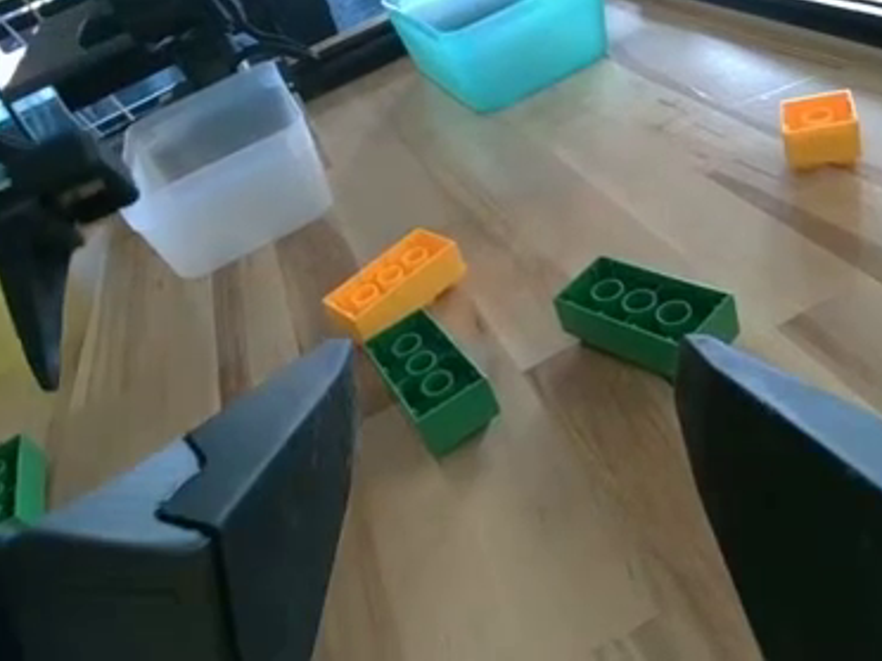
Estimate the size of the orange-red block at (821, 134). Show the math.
Physical size ≈ 3.4 cm
Edge pixels: (817, 95), (824, 164)
Apparent size = √((824 − 817)² + (164 − 95)²) = 69 px
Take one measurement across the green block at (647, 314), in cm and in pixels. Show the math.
Physical size ≈ 3.7 cm
Edge pixels: (633, 361), (660, 273)
Apparent size = √((660 − 633)² + (361 − 273)²) = 92 px
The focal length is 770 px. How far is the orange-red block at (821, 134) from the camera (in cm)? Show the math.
Depth = focal length × physical size ÷ apparent size = 770 × 3.4 ÷ 69 = 37.9 cm
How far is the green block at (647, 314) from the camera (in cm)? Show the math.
Depth = focal length × physical size ÷ apparent size = 770 × 3.7 ÷ 92 = 31.0 cm
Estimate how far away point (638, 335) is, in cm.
28.6
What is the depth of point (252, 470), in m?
0.068
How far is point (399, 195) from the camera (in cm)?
49.4
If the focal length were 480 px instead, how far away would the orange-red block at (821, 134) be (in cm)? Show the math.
Depth = focal length × physical size ÷ apparent size = 480 × 3.4 ÷ 69 = 23.7 cm
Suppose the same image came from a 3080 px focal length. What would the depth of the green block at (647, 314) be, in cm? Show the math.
Depth = focal length × physical size ÷ apparent size = 3080 × 3.7 ÷ 92 = 123.9 cm
